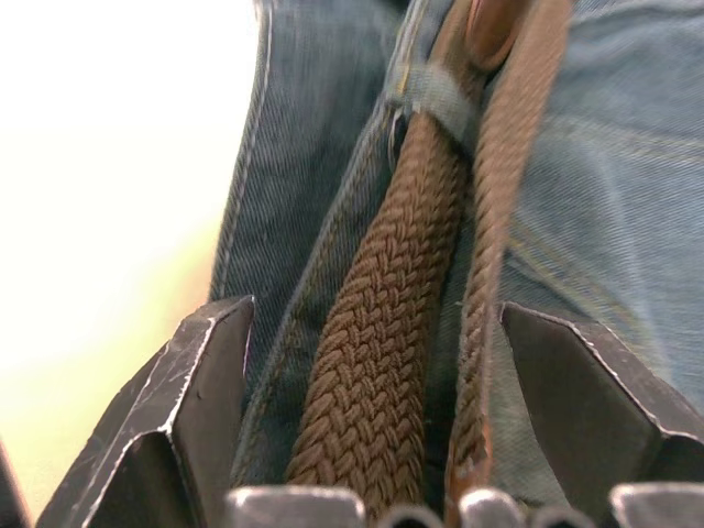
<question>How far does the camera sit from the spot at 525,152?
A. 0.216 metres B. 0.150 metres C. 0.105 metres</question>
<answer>C</answer>
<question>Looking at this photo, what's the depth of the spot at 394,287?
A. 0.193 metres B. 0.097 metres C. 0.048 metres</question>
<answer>B</answer>
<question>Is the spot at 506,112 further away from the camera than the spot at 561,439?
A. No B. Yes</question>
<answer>B</answer>
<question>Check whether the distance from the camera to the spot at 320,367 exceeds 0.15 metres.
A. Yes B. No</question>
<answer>B</answer>
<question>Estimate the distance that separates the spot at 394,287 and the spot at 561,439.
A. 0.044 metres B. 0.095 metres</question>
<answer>A</answer>
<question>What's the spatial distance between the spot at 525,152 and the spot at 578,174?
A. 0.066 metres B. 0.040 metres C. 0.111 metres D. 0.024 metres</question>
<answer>B</answer>
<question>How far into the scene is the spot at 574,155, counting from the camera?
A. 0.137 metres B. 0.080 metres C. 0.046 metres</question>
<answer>A</answer>
